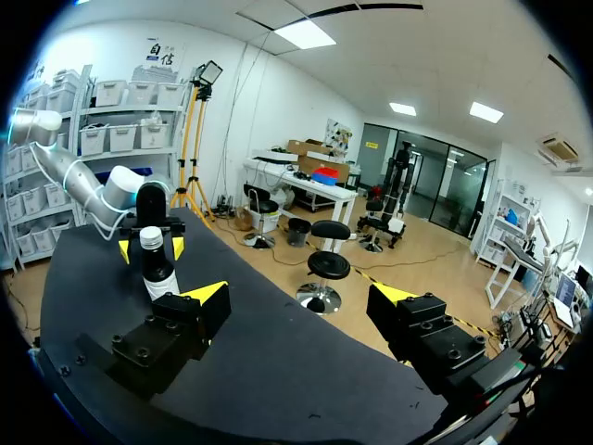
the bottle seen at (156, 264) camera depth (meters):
0.25
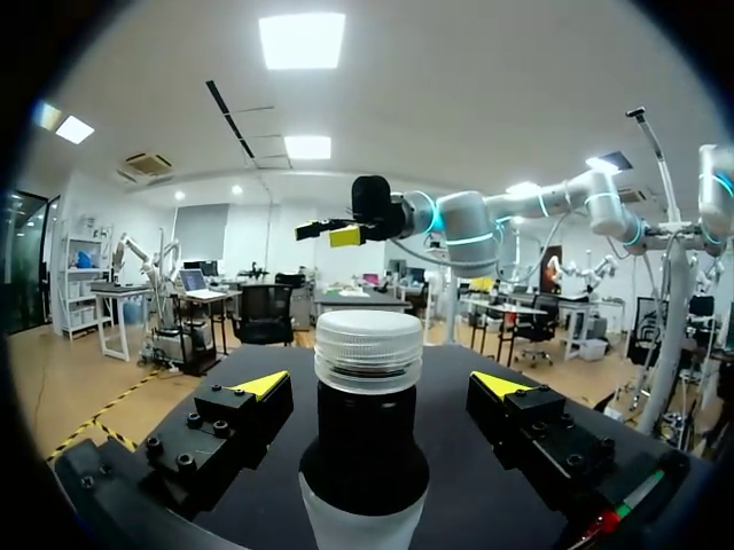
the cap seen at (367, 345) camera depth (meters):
0.07
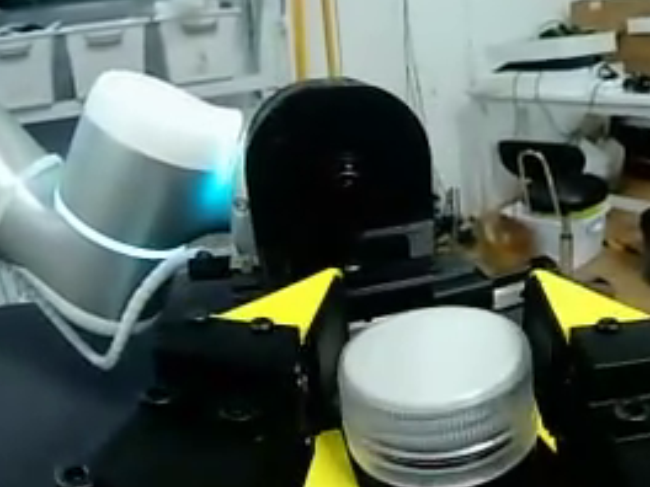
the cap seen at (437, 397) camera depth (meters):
0.09
